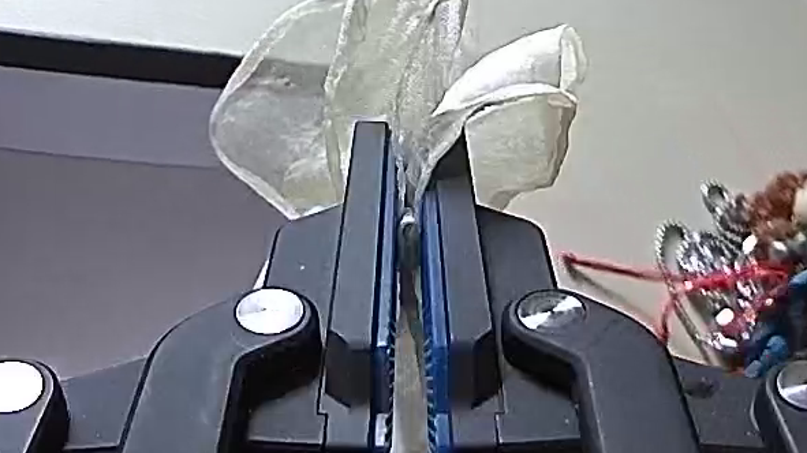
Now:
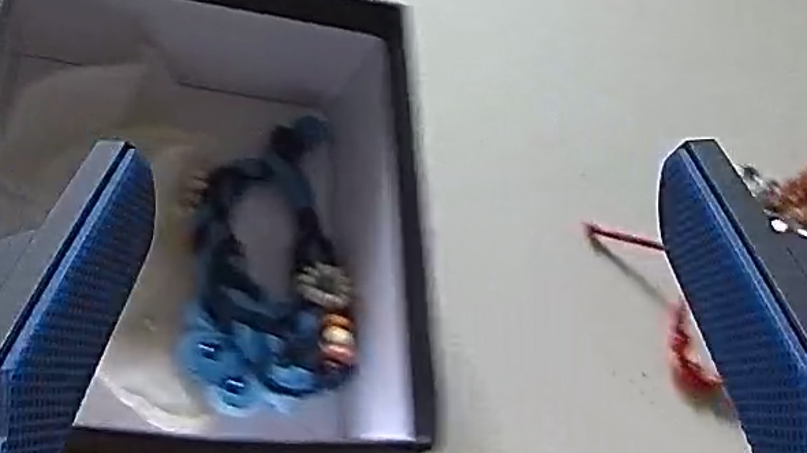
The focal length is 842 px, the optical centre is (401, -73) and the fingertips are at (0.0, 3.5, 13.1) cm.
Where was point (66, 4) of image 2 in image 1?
[22, 96]
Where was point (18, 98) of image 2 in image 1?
out of view
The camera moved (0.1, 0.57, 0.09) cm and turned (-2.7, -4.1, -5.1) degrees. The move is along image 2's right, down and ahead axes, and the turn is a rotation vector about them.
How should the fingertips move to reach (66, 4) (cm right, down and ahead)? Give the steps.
Match in image 1: (22, 96)
Lens distortion: too large to triangulate
Depth by eye ≈ 20.2 cm
Right of the camera ≈ -8.5 cm
Down from the camera ≈ 2.0 cm
Offset = (right, down, depth) - fingertips = (-8.5, 2.0, 20.2) - (0.0, 3.5, 13.1) = (-8.5, -1.5, 7.1) cm
Between the fingers? no
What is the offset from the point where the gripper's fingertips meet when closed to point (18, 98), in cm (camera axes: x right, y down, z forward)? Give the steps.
Match in image 1: out of view, so can't triangulate
Depth by eye ≈ 19.8 cm
Right of the camera ≈ -9.9 cm
Down from the camera ≈ 4.4 cm
Offset = (right, down, depth) - fingertips = (-9.9, 4.4, 19.8) - (0.0, 3.5, 13.1) = (-9.9, 0.9, 6.7) cm
Between the fingers? no
